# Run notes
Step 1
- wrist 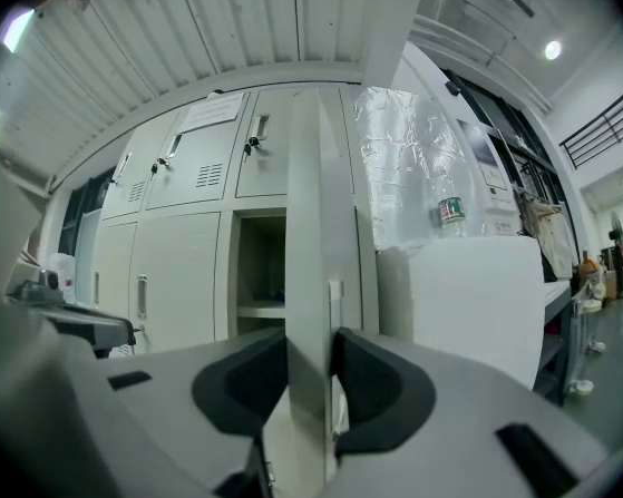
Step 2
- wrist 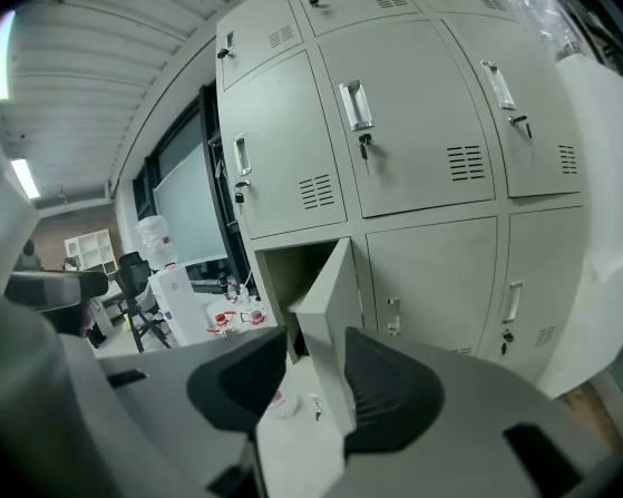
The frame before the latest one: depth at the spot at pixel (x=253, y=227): 0.431 m
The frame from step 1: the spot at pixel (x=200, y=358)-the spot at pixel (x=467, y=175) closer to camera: The spot at pixel (x=200, y=358)
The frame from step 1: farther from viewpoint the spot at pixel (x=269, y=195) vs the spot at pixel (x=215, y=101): The spot at pixel (x=215, y=101)
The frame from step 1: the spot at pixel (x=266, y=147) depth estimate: 0.373 m
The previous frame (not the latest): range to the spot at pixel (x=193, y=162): 0.376 m
